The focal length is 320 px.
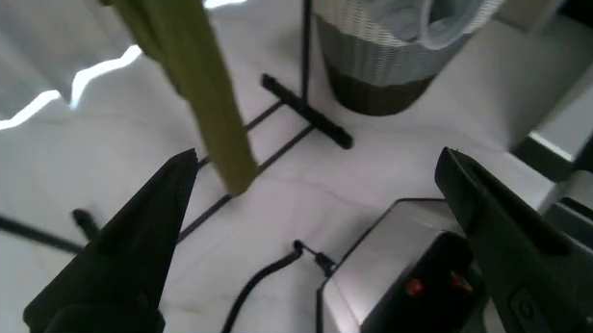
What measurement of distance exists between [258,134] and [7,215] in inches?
30.40

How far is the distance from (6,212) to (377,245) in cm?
104.7

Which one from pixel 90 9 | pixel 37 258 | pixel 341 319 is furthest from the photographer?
pixel 90 9

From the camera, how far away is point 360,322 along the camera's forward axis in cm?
53.0

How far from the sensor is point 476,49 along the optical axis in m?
1.18

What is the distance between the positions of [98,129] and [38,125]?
21.2 cm

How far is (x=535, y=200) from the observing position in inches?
35.07

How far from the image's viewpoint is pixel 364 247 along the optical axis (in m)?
0.59

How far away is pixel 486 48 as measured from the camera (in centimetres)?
118.0

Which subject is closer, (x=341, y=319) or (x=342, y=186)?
(x=341, y=319)

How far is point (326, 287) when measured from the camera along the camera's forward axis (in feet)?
1.84

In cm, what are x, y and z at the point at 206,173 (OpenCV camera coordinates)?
(-27.5, 2.2, 94.9)

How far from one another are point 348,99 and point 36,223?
999mm

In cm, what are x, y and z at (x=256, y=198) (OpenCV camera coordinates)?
(-11.7, 9.4, 91.1)

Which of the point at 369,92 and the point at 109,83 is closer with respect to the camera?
the point at 369,92

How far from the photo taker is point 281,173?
3.110ft

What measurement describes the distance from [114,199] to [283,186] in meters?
0.50

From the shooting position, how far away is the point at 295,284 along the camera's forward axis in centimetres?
79.7

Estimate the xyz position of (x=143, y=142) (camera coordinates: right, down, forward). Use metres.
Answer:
(-0.494, -0.076, 0.997)

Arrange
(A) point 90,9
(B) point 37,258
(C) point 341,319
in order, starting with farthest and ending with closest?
(A) point 90,9 → (B) point 37,258 → (C) point 341,319

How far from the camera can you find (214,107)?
1.307 feet

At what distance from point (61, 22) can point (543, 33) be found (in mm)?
1723

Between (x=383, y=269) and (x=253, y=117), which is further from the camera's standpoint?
(x=253, y=117)
